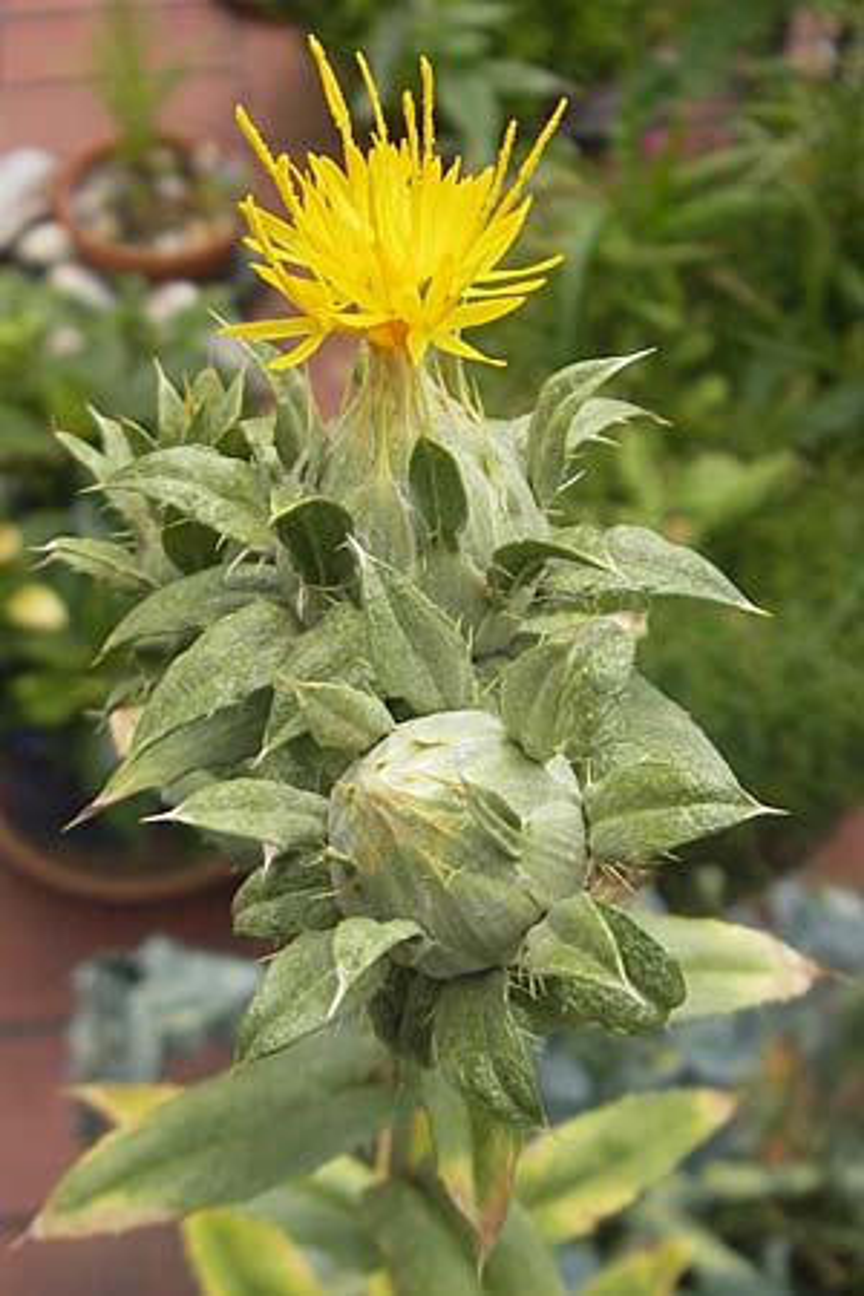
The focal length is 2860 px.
range to the bright yellow bloom seen at (390, 234) (mm)	306
the flower bud seen at (456, 839) camera depth (mm)	303
the bright yellow bloom seen at (390, 234) est. width (mm)	34
the flower bud seen at (456, 839) breadth (mm)	26
the green leaf seen at (228, 1139) measured width (mm)	17
